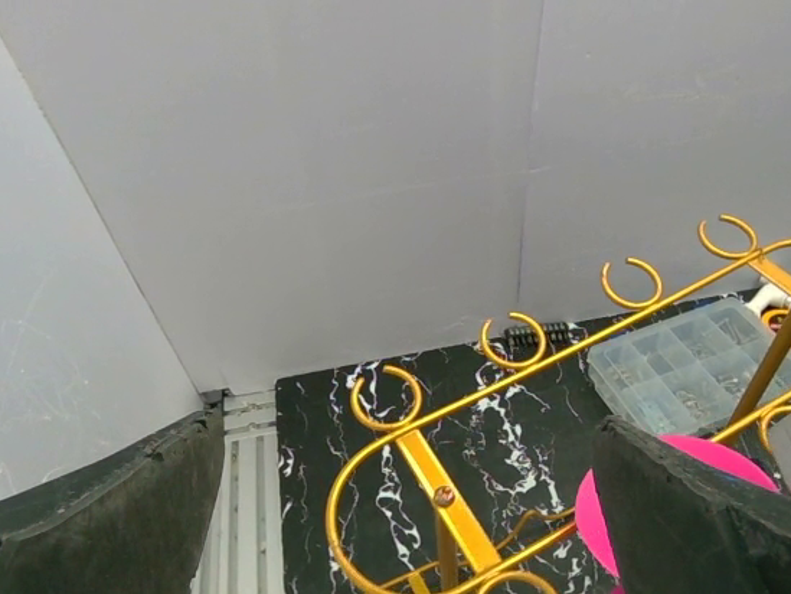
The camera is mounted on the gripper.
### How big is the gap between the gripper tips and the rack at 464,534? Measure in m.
0.129

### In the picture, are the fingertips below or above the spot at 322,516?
above

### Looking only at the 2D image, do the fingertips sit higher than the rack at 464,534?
yes

